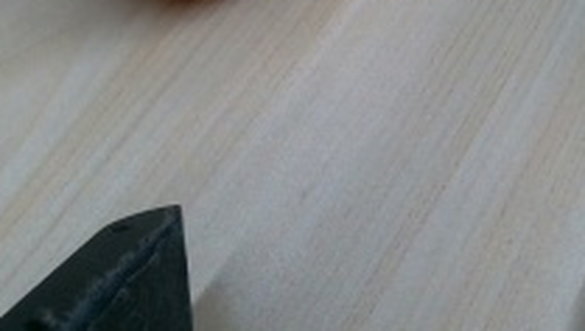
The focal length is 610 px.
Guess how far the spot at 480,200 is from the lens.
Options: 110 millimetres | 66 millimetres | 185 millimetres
110 millimetres

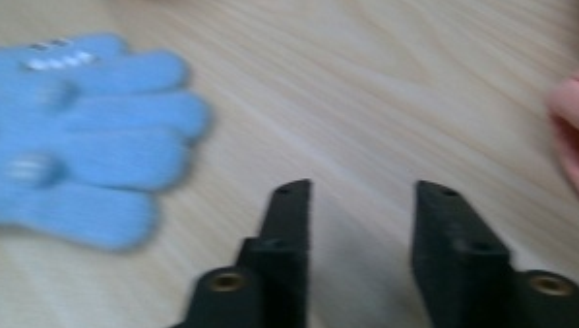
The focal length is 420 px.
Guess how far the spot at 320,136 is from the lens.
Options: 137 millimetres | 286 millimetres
137 millimetres

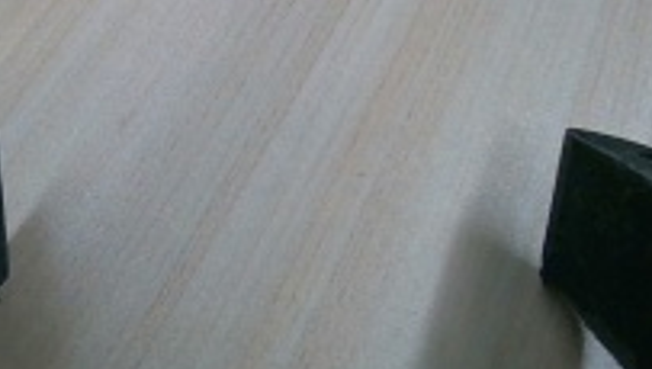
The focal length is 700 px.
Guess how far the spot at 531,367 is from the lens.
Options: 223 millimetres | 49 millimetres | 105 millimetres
105 millimetres

